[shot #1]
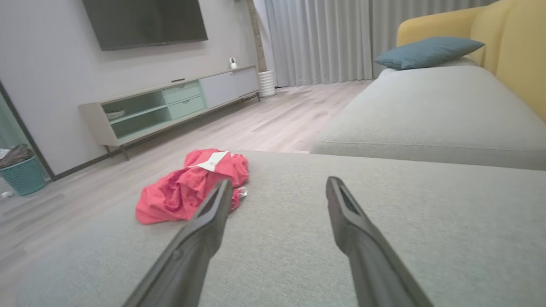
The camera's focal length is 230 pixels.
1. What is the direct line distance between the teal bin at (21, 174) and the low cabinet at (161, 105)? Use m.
1.14
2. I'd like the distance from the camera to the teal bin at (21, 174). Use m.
1.58
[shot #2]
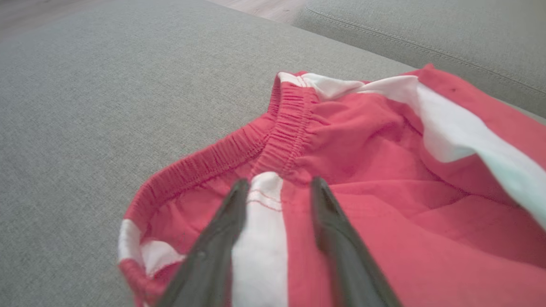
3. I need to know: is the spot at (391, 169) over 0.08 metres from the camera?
Yes.
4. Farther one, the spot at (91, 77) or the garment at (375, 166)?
spot at (91, 77)
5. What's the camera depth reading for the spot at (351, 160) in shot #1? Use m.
0.43
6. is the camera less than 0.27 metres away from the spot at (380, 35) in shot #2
No.
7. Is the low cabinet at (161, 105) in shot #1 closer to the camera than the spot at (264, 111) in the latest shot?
No.
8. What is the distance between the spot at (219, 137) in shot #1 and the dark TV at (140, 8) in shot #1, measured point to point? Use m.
1.40
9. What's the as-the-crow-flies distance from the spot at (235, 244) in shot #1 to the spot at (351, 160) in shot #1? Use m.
0.27
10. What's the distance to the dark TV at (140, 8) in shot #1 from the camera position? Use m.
2.17
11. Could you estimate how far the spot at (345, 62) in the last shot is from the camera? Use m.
0.25
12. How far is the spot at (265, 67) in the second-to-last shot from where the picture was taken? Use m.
3.66
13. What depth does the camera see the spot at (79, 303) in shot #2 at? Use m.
0.11
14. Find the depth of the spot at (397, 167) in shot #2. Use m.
0.14
